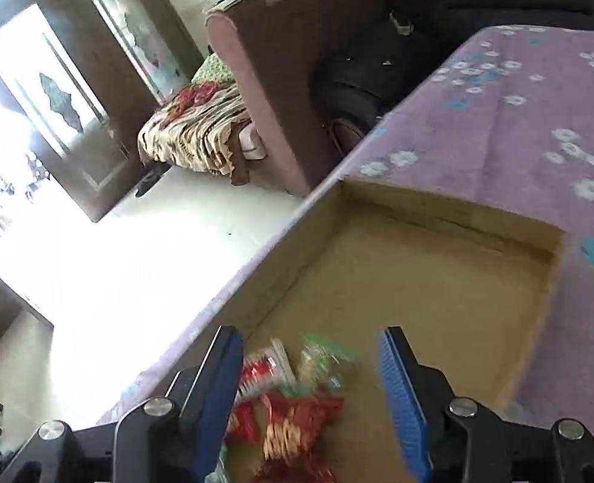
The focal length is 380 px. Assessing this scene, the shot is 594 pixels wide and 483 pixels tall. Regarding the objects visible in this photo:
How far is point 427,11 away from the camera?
1.236m

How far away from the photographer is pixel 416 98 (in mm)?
444

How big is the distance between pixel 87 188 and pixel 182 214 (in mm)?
1168

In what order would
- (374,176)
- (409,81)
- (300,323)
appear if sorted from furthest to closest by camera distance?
(409,81)
(374,176)
(300,323)

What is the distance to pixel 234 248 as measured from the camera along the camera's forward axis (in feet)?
5.478

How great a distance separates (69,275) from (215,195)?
124.1 cm

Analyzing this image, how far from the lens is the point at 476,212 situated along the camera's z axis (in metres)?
0.252

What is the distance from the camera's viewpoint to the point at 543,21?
893 mm

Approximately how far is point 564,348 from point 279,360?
19.6 centimetres

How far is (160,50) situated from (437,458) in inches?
130.23

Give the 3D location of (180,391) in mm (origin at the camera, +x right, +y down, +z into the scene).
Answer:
(-30, 38, 87)

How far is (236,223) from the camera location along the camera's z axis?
5.877ft

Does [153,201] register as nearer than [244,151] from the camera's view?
No

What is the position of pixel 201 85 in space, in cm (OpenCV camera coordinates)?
(-61.1, -98.9, 219.8)

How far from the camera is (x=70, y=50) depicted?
7.172 feet

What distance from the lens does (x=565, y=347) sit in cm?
18.8

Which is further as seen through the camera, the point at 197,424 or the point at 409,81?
the point at 409,81
